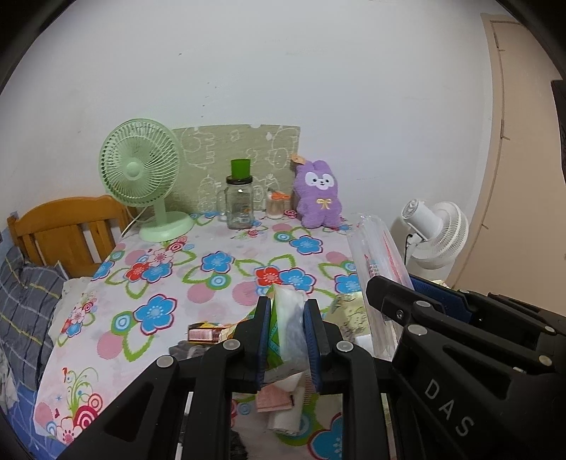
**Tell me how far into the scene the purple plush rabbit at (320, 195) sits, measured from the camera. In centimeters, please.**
About 60.6 cm from the camera.

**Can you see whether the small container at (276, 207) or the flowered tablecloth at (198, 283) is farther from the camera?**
The small container is further.

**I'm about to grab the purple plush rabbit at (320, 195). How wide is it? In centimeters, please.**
Just about 13.1 cm.

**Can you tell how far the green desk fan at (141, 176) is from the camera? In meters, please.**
0.385 m.

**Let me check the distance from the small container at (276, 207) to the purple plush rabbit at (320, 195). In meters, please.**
That's roughly 0.137 m.

